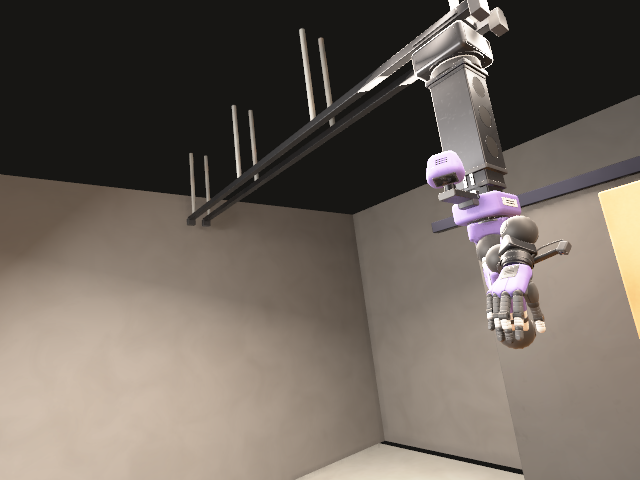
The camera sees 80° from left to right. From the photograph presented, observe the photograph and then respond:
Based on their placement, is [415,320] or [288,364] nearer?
[288,364]

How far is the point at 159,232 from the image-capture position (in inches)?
130.90

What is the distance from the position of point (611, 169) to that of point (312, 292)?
2.98 m

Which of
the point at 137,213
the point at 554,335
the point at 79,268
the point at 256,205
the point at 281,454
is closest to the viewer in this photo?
the point at 554,335

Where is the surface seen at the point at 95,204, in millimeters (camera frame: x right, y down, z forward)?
(-1806, -286, 3061)

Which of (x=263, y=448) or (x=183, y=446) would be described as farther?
(x=263, y=448)

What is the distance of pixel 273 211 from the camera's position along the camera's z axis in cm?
414.4

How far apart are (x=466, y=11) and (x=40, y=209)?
119.56 inches

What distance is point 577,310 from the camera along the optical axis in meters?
1.86

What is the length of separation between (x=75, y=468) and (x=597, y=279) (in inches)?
132.82

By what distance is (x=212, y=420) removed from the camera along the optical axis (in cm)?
322.6

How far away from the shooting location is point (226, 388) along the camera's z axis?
3.37 metres

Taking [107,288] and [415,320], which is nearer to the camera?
[107,288]

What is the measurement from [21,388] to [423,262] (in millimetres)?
3514

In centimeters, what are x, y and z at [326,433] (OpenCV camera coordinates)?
(6.7, 198.0, 389.3)

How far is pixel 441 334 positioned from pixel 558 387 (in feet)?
6.38

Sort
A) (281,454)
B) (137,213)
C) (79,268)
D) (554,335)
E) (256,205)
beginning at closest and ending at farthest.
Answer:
1. (554,335)
2. (79,268)
3. (137,213)
4. (281,454)
5. (256,205)

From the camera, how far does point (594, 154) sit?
113.79 inches

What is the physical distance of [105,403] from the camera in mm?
2786

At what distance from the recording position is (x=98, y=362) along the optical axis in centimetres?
281.9

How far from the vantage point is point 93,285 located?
291.7 centimetres

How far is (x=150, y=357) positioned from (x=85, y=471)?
0.82 metres

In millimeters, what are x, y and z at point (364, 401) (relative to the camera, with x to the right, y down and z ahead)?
(503, 1827, 4304)
